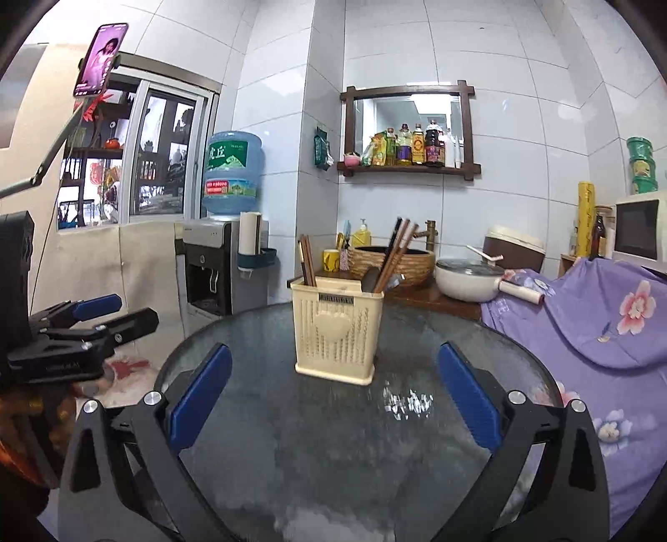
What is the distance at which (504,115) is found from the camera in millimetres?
949

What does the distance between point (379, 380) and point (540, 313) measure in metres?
0.615

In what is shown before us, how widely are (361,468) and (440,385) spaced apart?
0.731 feet

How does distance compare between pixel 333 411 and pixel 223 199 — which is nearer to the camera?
pixel 333 411

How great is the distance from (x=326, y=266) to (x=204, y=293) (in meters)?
0.633

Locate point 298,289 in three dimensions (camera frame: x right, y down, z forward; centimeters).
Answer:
(-5.4, 3.2, 39.0)

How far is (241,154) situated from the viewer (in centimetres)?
99.0

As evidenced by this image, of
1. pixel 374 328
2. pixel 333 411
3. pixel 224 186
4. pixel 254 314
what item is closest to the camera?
pixel 333 411

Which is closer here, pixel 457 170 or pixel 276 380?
pixel 276 380

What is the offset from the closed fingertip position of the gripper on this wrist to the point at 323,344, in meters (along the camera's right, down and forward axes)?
(-0.018, 0.085, 0.270)

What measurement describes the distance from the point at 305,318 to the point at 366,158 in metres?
1.076

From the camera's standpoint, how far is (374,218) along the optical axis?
54.20 inches

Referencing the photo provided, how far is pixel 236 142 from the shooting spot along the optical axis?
3.162 ft

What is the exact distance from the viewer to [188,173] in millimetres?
1099

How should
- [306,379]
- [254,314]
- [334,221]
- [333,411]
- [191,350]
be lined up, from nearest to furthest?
[333,411]
[306,379]
[191,350]
[254,314]
[334,221]

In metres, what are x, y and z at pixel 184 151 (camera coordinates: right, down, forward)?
(-0.781, -0.615, 1.071)

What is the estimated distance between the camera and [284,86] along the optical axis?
104.6 cm

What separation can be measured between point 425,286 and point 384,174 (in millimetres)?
650

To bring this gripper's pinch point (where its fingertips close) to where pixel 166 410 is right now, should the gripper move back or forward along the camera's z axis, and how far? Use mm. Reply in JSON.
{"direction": "back", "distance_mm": 64}

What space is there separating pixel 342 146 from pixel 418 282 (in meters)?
0.913

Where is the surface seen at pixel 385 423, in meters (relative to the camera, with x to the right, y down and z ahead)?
(0.071, 0.210, 0.297)

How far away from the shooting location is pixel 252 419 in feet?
0.952

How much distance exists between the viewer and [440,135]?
1.057m

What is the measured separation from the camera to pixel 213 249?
98.6 centimetres

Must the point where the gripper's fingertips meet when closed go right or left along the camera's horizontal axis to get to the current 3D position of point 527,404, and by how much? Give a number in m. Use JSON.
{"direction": "right", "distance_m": 0.065}

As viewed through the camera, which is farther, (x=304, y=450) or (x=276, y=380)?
(x=276, y=380)

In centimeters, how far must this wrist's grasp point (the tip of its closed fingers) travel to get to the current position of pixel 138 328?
13.3
